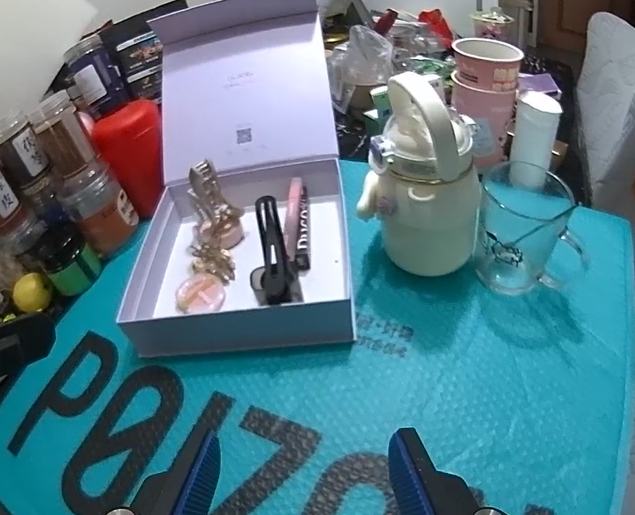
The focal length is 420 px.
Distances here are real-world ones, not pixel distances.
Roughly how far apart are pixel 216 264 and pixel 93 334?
169 mm

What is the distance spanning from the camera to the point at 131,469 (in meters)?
0.315

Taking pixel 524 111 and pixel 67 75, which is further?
pixel 67 75

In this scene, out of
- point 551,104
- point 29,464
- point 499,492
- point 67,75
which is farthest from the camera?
point 67,75

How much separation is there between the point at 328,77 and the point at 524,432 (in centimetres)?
49.2

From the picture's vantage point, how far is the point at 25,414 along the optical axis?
0.369m

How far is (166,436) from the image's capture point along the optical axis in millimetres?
336

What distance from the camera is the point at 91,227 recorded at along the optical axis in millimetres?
493

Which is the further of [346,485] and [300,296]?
[300,296]

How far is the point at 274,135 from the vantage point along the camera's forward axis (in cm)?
50.6

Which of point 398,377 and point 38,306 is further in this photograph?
point 38,306

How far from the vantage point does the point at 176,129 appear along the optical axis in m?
0.521

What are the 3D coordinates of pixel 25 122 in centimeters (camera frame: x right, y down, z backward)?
(-35.9, -18.6, -42.2)

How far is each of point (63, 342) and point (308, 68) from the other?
454mm

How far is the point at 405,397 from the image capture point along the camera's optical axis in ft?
1.093

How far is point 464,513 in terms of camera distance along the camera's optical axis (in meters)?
0.075

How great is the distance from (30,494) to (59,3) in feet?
2.147

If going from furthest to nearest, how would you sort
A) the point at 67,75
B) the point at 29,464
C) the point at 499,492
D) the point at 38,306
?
the point at 67,75
the point at 38,306
the point at 29,464
the point at 499,492

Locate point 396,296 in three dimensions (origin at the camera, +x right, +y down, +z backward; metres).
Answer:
(0.078, 0.037, -0.412)

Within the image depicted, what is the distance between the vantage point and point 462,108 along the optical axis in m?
0.493

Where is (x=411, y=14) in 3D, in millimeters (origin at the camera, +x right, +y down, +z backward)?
(252, -667, -995)

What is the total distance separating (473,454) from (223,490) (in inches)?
8.00

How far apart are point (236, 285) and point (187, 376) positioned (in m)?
0.114
